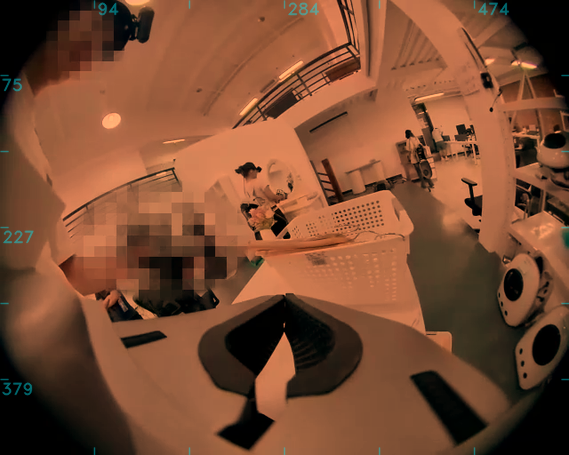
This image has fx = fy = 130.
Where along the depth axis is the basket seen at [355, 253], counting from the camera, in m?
Approximately 0.23 meters.
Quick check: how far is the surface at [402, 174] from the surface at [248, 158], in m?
Just about 4.21 meters.
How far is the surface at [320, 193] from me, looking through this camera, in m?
About 2.05 meters.
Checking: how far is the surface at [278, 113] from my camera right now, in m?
Close to 3.08 meters.
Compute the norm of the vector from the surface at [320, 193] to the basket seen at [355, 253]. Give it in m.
My estimate is 1.97 meters.
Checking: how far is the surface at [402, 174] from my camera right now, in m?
3.07 meters or so.
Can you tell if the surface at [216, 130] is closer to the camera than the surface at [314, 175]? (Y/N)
N.
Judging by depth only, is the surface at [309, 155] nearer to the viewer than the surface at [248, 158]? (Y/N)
N.
